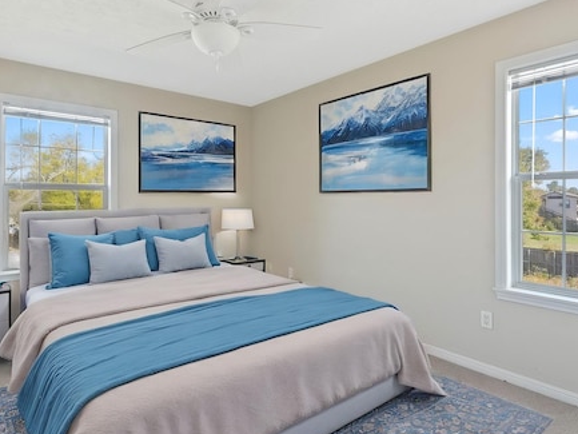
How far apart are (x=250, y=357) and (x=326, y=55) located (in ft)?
8.87

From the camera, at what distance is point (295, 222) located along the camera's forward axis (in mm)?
4613

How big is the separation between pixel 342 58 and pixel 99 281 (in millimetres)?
2866

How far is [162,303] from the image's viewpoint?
253cm

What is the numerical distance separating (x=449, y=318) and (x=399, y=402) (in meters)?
0.98

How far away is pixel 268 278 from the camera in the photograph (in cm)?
328

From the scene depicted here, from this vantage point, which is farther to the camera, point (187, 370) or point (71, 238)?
point (71, 238)

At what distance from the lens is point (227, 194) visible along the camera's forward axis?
16.3 ft

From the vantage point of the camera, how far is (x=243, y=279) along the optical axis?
3.20m

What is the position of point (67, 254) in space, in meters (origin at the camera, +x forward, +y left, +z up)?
(3.04, 1.81, -0.30)

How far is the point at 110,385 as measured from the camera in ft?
4.90

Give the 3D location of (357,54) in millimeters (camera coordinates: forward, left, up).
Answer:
(3434, -601, 1460)

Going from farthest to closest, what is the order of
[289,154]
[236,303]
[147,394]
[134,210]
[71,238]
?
[289,154], [134,210], [71,238], [236,303], [147,394]

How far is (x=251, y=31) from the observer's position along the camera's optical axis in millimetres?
2309

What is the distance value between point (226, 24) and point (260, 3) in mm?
395

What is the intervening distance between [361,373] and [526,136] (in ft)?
6.68

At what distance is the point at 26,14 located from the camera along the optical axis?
2476 mm

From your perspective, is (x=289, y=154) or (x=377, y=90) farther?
(x=289, y=154)

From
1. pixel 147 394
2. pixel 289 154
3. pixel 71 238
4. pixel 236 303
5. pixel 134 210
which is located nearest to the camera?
pixel 147 394

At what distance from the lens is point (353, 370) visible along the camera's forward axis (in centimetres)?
218

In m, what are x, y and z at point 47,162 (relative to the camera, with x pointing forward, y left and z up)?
(3.59, 2.36, 0.53)

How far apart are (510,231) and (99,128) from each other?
3872mm

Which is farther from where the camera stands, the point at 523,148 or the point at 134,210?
the point at 134,210
